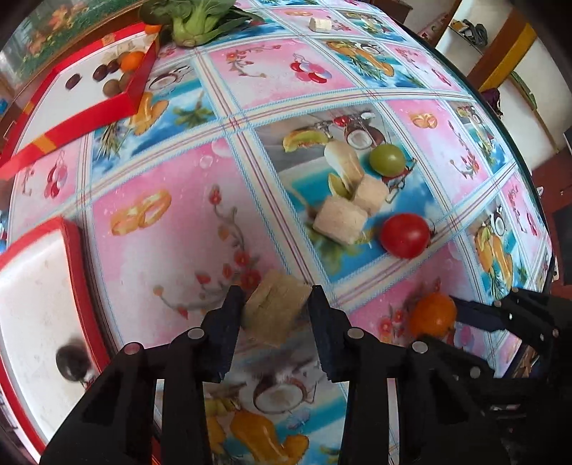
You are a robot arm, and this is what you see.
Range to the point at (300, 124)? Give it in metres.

0.159 m.

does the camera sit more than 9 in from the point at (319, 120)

No.

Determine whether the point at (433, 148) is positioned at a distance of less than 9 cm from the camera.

No.

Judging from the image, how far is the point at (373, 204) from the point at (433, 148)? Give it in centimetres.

13.1 cm.

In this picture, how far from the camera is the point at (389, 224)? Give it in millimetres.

123 mm.

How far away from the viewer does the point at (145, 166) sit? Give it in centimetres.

14.3 cm.

